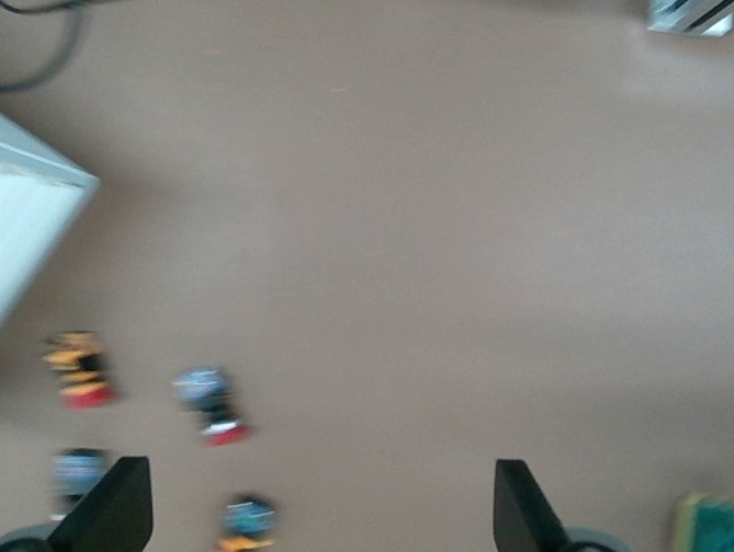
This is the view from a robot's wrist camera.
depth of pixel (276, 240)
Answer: Roughly 0.610 m
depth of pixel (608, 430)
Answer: Roughly 0.618 m
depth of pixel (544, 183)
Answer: Roughly 0.616 m
